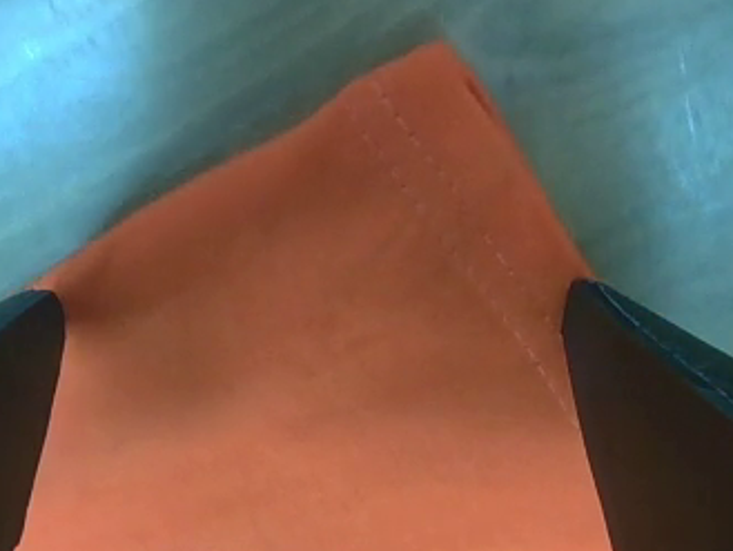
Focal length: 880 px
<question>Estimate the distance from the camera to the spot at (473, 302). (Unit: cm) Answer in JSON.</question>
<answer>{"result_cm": 15.6}</answer>
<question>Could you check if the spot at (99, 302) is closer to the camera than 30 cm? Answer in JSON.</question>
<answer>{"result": true}</answer>
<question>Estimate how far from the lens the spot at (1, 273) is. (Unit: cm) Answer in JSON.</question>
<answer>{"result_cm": 15.9}</answer>
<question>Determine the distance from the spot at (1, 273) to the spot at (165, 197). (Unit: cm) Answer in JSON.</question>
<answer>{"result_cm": 3.6}</answer>
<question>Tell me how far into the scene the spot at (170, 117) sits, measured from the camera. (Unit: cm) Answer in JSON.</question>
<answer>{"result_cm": 14.4}</answer>
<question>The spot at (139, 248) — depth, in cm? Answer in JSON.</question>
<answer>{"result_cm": 15.5}</answer>
